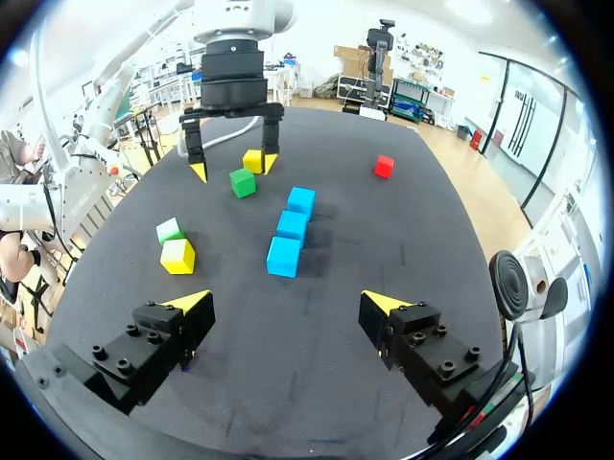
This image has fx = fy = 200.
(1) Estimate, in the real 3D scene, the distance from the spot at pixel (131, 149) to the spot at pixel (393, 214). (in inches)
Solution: 131.8
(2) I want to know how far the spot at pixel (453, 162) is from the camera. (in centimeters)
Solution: 206.9
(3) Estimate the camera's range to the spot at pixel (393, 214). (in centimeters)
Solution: 28.3
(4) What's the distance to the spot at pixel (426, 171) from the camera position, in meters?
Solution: 0.378
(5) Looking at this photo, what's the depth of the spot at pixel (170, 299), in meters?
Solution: 0.185
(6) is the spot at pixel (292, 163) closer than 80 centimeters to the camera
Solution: yes
